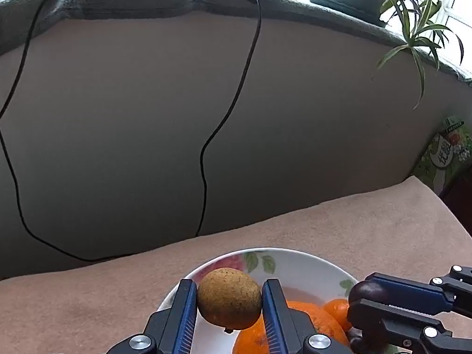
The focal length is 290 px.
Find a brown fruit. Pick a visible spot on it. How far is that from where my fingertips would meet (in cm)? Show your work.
Where the fingertips would meet: pixel (229, 288), depth: about 13.1 cm
Brown fruit: pixel (228, 298), depth: about 10.9 cm
Ahead = object depth - fingertip depth = 10.9 - 13.1 = -2.2 cm
Right of the fingertips: about 0.0 cm
Down from the fingertips: about -0.2 cm
Total distance = sqrt(ahead^2 + right^2 + down^2) = sqrt((-2.2)^2 + 0.0^2 + (-0.2)^2) = 2.2 cm
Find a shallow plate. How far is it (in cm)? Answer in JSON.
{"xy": [306, 277], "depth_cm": 21.1}
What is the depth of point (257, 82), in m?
0.314
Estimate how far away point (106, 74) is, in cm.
23.1
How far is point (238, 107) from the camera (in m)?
0.328
